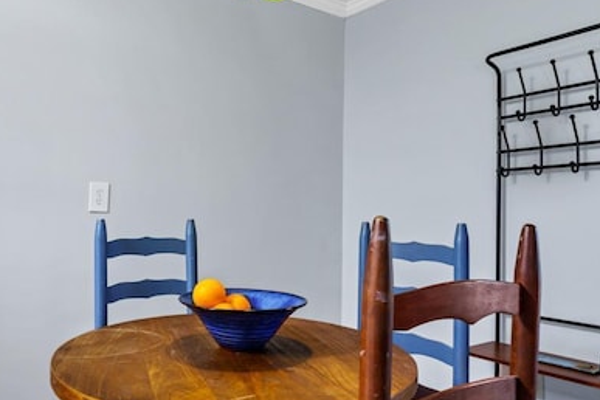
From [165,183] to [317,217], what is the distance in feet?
3.39

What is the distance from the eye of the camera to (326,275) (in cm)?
311

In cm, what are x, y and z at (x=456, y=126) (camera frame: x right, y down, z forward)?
(77, -36, 274)

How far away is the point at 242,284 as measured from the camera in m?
2.68

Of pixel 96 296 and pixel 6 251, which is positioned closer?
pixel 96 296

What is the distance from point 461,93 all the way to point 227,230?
136cm

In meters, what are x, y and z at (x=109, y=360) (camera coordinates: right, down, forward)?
(-0.40, 0.33, 0.99)

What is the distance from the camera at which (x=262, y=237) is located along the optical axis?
2785mm

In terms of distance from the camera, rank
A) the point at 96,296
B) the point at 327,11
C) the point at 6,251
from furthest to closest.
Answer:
1. the point at 327,11
2. the point at 6,251
3. the point at 96,296

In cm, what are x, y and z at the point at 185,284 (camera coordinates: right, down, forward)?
(-42, 31, 179)

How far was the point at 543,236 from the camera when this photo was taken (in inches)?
93.3

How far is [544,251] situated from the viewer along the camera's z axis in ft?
7.75

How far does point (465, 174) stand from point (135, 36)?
1.73 m

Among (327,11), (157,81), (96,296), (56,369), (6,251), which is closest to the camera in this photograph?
(56,369)

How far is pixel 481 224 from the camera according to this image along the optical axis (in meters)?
2.59

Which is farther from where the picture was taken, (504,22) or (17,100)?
(504,22)

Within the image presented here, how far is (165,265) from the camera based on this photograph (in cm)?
235

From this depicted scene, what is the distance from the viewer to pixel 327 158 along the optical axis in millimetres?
3178

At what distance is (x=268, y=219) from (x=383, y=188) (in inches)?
27.7

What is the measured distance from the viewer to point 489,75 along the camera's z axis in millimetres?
2629

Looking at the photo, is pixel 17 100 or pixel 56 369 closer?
pixel 56 369

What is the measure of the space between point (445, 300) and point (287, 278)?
7.40 feet

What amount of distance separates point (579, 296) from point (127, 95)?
2.13m
